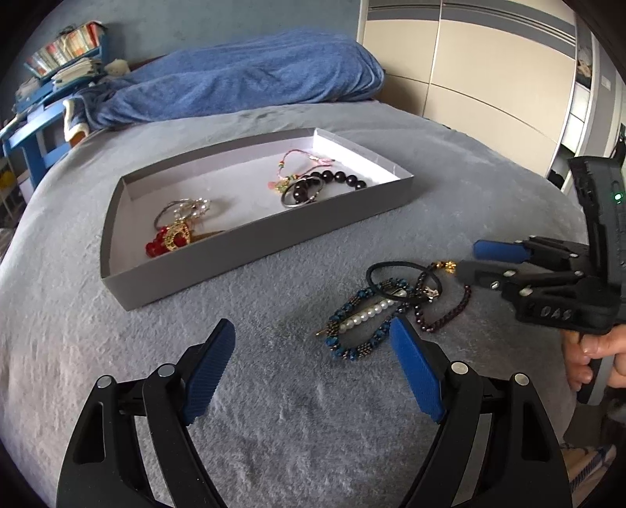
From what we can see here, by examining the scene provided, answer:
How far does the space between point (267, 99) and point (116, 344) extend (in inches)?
36.62

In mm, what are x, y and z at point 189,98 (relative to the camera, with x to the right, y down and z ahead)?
(-453, -589, 655)

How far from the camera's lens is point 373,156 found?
0.271m

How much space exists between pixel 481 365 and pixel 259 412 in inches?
5.45

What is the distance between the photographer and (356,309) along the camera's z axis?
150 mm

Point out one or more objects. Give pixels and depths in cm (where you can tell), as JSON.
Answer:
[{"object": "grey bedspread", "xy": [274, 410], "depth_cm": 10.2}, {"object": "blue beaded bracelet", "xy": [352, 344]}, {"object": "grey tray", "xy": [250, 250], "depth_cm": 16.6}]

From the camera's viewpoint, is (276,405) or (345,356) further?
(345,356)

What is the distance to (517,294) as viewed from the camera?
110 millimetres

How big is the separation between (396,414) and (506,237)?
0.849ft

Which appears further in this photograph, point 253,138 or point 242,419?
point 253,138

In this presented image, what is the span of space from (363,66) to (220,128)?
756 millimetres

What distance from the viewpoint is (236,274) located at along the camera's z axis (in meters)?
0.166

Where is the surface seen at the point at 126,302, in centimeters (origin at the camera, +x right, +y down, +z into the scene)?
(-12.6, 3.0, 12.5)

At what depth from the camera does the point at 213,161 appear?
278mm

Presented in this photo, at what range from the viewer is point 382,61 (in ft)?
4.319

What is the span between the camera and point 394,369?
121mm

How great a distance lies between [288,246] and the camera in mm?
187

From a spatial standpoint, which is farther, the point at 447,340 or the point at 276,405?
the point at 447,340
